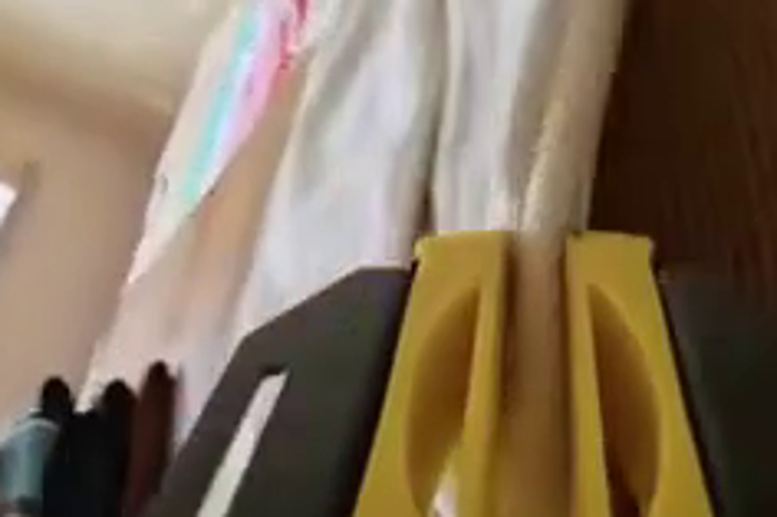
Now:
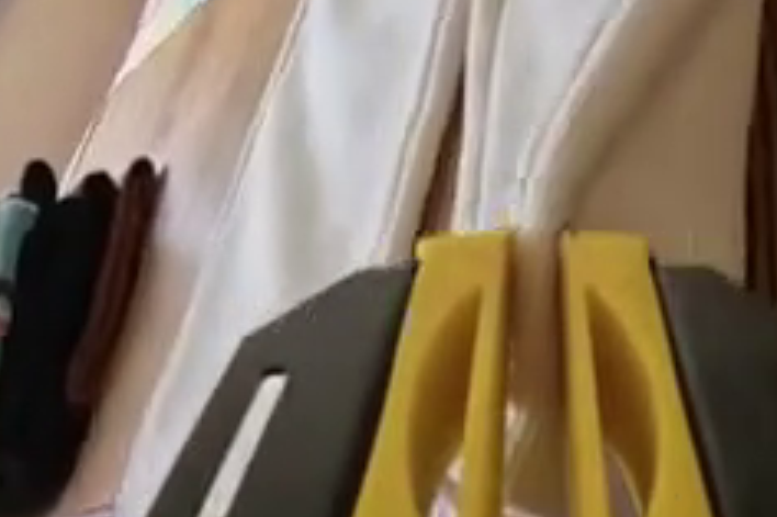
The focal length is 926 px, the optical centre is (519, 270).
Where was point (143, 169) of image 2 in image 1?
[158, 374]
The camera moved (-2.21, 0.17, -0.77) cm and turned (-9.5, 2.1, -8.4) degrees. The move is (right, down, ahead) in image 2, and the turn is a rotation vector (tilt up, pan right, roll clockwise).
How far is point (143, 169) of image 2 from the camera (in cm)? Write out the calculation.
Match in image 1: (158, 374)
Lens distortion: too large to triangulate
Depth ≈ 111.4 cm
